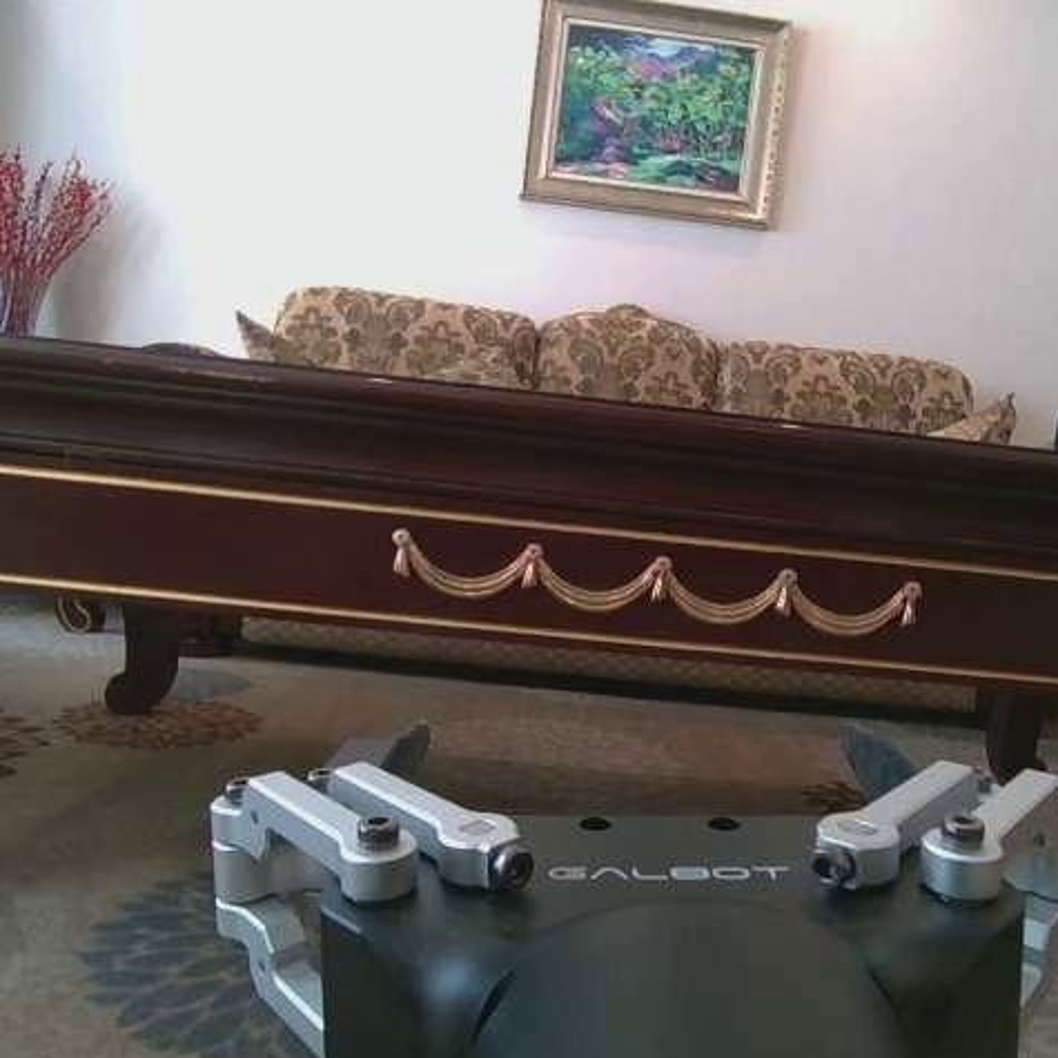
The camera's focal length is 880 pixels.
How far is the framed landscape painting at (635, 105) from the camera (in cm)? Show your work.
Physical size: about 78.1 cm
Endpoints: (535, 94), (781, 123)
Size in the image = sqrt((781 - 535)^2 + (123 - 94)^2) = 248 px
Depth = focal length * physical size / size in the image = 880 * 78.1 / 248 = 277.1 cm
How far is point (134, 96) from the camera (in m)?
2.68
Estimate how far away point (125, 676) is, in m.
1.40
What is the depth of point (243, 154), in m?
2.71
